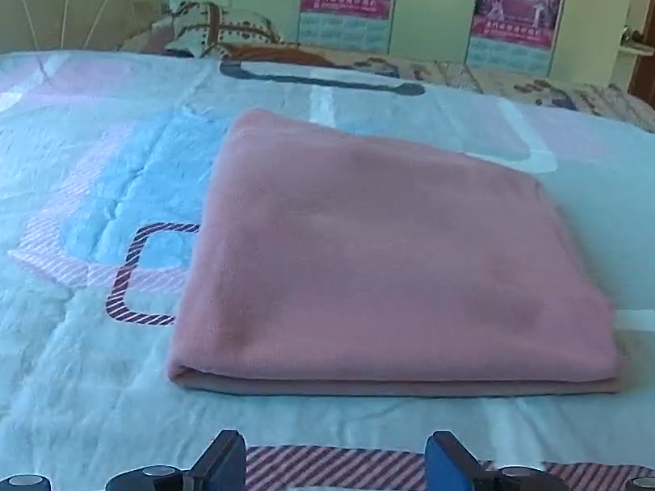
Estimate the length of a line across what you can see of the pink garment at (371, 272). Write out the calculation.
Physical span ≈ 23.5 cm
Endpoints: (195, 244), (613, 312)
Apparent span = sqrt((613 - 195)^2 + (312 - 244)^2) = 423 px
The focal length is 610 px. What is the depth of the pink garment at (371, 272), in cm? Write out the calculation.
Distance from the camera = focal length * physical span / apparent span = 610 * 23.5 / 423 = 33.9 cm
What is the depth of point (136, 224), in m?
0.390
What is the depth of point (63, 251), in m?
0.354
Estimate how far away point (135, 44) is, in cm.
168.9
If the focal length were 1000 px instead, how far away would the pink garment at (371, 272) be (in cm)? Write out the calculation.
Distance from the camera = focal length * physical span / apparent span = 1000 * 23.5 / 423 = 55.6 cm
